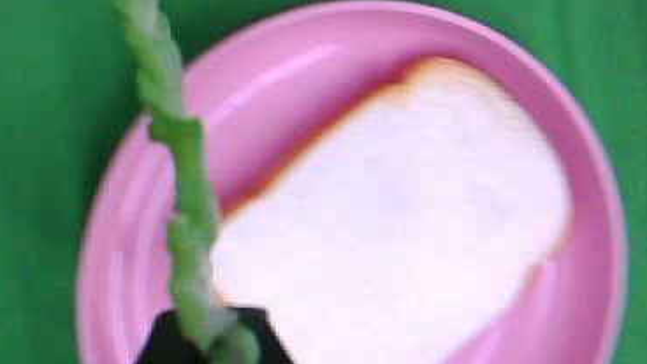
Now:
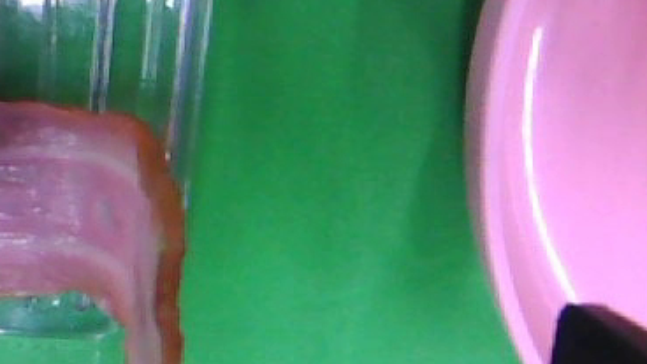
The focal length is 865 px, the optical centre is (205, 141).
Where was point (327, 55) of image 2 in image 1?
out of view
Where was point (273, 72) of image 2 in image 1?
out of view
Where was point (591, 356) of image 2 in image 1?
on the gripper
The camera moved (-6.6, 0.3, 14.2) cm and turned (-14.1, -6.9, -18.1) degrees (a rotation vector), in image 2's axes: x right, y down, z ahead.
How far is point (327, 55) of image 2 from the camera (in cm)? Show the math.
In image 1: out of view, so can't triangulate
Depth ≈ 18.7 cm
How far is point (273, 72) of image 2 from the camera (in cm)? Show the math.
In image 1: out of view, so can't triangulate
Depth ≈ 18.8 cm
